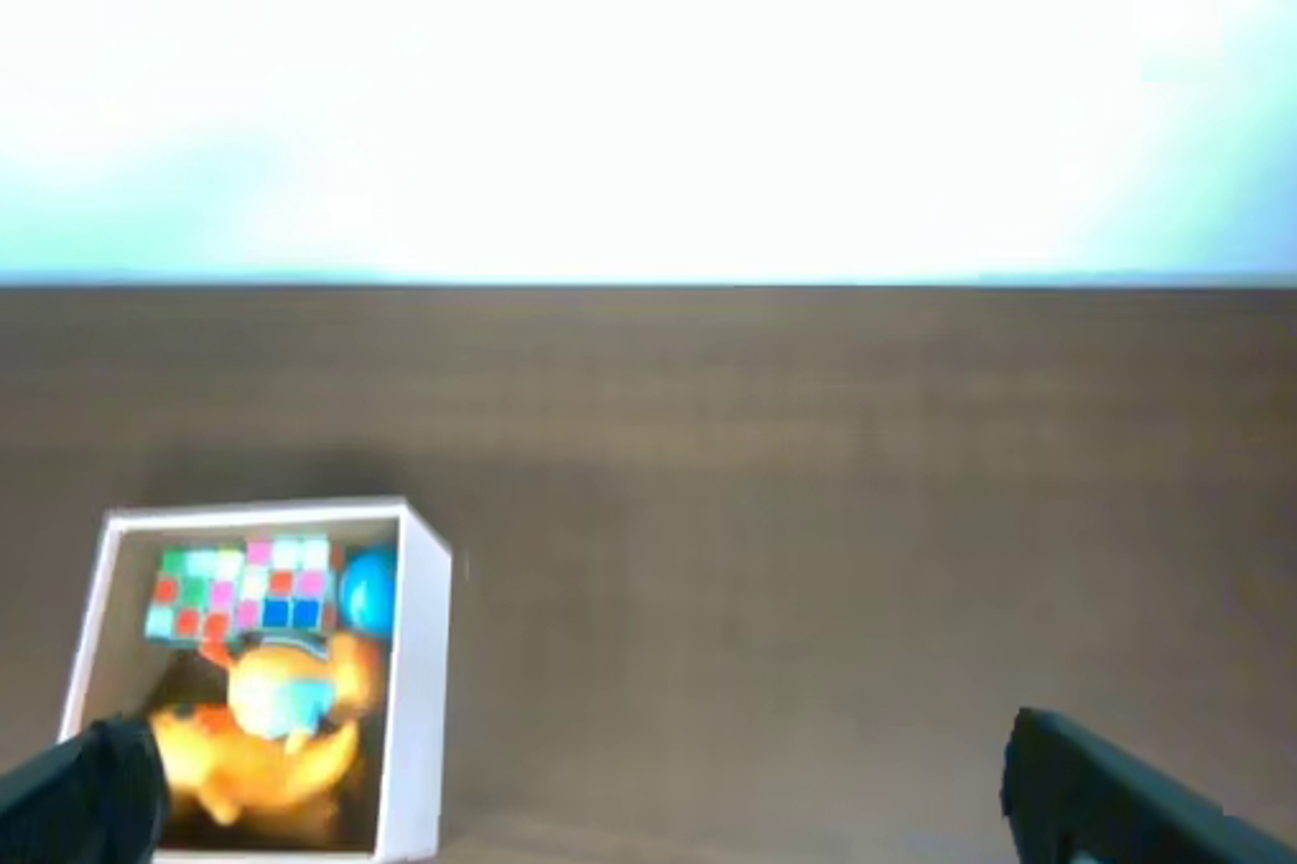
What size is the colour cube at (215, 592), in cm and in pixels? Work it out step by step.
True size ≈ 12.3 cm
Opposite edges: (150, 598), (338, 582)
Size in the image = √((338 − 150)² + (598 − 582)²) = 189 px
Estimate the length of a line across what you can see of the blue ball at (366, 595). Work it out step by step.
True size ≈ 5.2 cm
Opposite edges: (365, 633), (369, 548)
Size in the image = √((369 − 365)² + (633 − 548)²) = 85 px
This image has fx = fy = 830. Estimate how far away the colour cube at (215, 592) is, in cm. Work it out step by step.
Distance from the camera = focal length × true size / size in the image = 830 × 12.3 / 189 = 54.0 cm
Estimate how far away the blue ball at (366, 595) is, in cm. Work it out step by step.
Distance from the camera = focal length × true size / size in the image = 830 × 5.2 / 85 = 50.8 cm
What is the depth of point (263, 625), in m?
0.503
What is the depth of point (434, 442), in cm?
60.7
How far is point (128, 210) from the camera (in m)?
0.625
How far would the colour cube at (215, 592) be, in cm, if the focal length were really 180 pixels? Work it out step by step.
Distance from the camera = focal length × true size / size in the image = 180 × 12.3 / 189 = 11.7 cm
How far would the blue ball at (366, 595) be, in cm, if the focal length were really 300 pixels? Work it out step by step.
Distance from the camera = focal length × true size / size in the image = 300 × 5.2 / 85 = 18.4 cm
